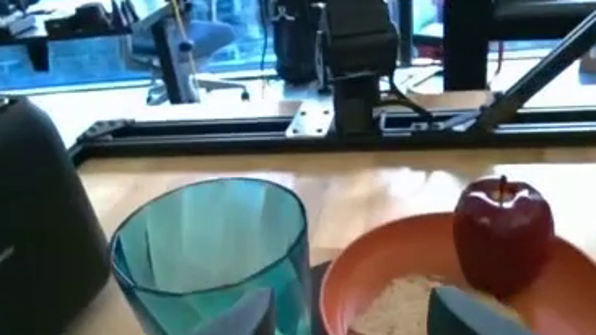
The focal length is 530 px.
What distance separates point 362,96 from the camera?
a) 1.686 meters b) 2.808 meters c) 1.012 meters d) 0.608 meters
d) 0.608 meters
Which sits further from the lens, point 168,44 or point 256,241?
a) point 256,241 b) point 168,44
b) point 168,44
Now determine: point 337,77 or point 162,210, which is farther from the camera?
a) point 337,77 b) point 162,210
a) point 337,77
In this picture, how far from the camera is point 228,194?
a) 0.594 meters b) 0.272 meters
b) 0.272 meters
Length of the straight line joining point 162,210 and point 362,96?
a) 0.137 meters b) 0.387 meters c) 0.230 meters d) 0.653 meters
b) 0.387 meters
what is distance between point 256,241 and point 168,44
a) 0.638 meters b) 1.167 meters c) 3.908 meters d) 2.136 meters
d) 2.136 meters
